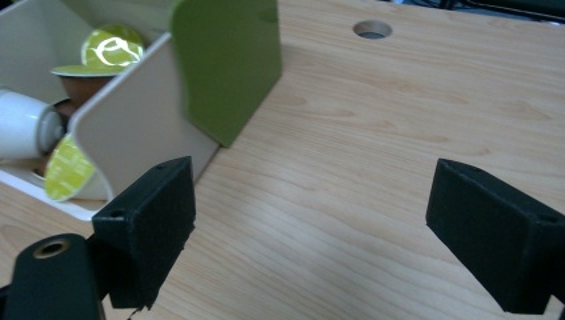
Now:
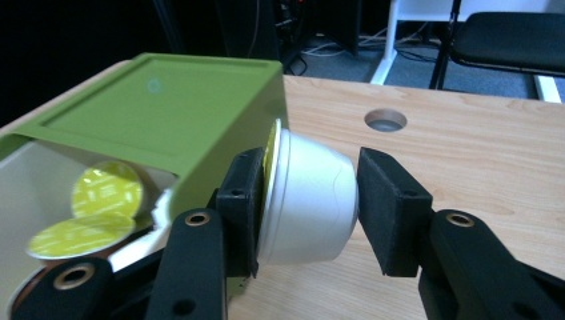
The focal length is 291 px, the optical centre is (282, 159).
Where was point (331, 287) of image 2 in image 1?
[302, 146]
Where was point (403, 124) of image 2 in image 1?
[388, 34]
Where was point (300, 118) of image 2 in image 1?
[293, 24]
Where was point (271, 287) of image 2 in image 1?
[252, 144]
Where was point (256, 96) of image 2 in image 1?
out of view
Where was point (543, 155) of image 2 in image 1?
[507, 63]
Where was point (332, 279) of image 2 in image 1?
[304, 141]
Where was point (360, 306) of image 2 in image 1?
[325, 158]
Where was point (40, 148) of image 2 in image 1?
out of view
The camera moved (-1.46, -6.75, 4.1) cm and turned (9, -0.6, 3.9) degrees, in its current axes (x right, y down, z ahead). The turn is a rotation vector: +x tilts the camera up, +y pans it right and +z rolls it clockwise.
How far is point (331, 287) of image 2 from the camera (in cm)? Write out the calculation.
Same point in image 1: (302, 146)
Lens distortion: small
Corrected for the turn = (302, 146) rotated by (-9, 0.6, -3.9) degrees = (306, 190)
Shift in y = 190 - 287 = -97 px
Pixels from centre = 190 - 159 = 31 px
Depth = (focal length × move down - pixels from centre × move ahead) / shift = (291 × (-6.75) - 31 × 4.1) / (-97) = (-1964.25 - 127.1) / (-97) = -2091.35 / (-97) = 21.6 cm
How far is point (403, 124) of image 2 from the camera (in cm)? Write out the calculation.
Same point in image 1: (388, 34)
Lens distortion: small
Corrected for the turn = (388, 34) rotated by (-9, 0.6, -3.9) degrees = (379, 78)
Shift in y = 78 - 124 = -46 px
Pixels from centre = 78 - 159 = -81 px
Depth = (focal length × move down - pixels from centre × move ahead) / shift = (291 × (-6.75) - (-81) × 4.1) / (-46) = (-1964.25 - (-332.1)) / (-46) = -1632.15 / (-46) = 35.5 cm
